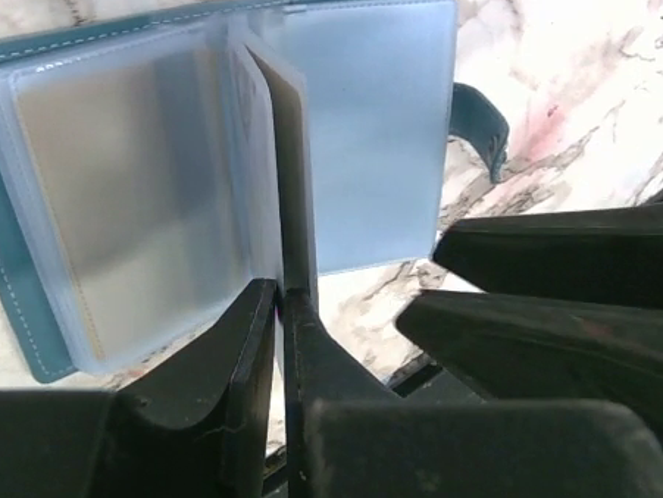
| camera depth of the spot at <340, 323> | 10.2 inches |
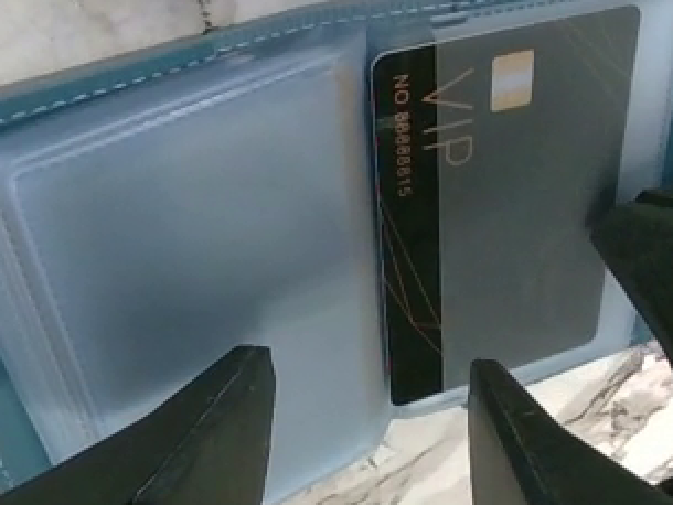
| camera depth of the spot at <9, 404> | 6.0 inches |
